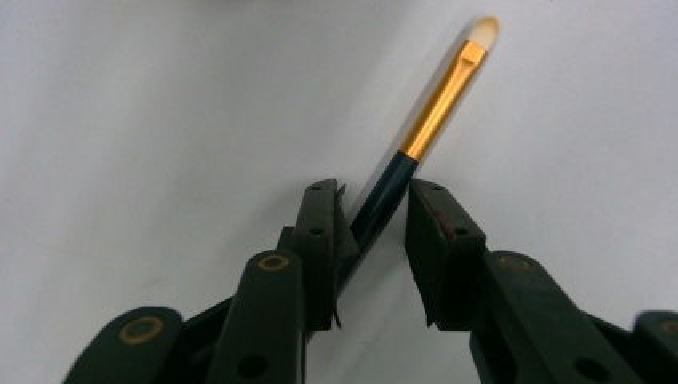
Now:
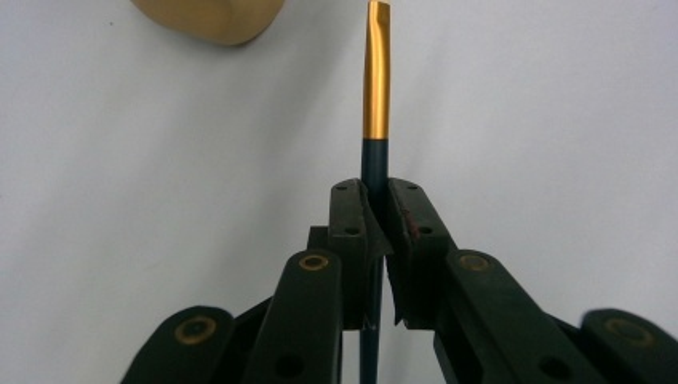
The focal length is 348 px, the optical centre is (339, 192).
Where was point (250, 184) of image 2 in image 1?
[279, 184]
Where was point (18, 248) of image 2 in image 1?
out of view
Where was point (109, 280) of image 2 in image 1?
[97, 300]
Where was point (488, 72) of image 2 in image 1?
[635, 30]
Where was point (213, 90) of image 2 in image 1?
[228, 47]
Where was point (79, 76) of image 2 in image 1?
[35, 19]
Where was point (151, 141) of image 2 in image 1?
[142, 119]
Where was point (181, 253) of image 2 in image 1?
[188, 270]
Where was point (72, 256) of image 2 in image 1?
[48, 268]
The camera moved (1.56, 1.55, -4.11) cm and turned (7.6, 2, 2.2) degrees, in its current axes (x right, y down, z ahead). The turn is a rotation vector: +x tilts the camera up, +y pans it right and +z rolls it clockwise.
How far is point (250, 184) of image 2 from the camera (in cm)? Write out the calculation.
Same point in image 1: (279, 184)
Lens distortion: small
With the camera's turn undone = (279, 184) rotated by (-7.6, -2, -2.2) degrees = (267, 233)
Shift in y = 233 - 184 = 49 px
Pixels from centre = 233 - 192 = 41 px
Depth = (focal length · move down - pixels from centre · move ahead) / shift = (348 · 1.55 - 41 · (-4.11)) / 49 = (539.4 - (-168.51)) / 49 = 707.91 / 49 = 14.4 cm
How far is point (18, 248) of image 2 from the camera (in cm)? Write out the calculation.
Same point in image 1: out of view, so can't triangulate
Estimated depth ≈ 14.3 cm
